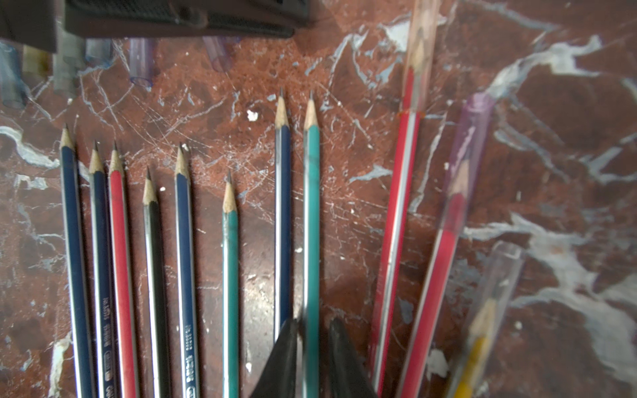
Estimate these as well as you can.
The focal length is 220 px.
distance from camera to the green pencil at (x=312, y=224) ... 10 centimetres
pixel (x=507, y=38)/pixel (x=98, y=337) closer to camera ... Pixel (x=507, y=38)
viewer distance to pixel (x=166, y=356) ... 12 centimetres
pixel (x=171, y=319) z-depth ... 12 centimetres
measured depth of pixel (x=400, y=155) ... 9 centimetres
line length pixel (x=205, y=122) to the green pencil at (x=312, y=224) ... 8 centimetres
larger camera distance pixel (x=205, y=122) or pixel (x=445, y=340) ... Pixel (x=205, y=122)
pixel (x=98, y=337) / pixel (x=400, y=155) distance ... 18 centimetres
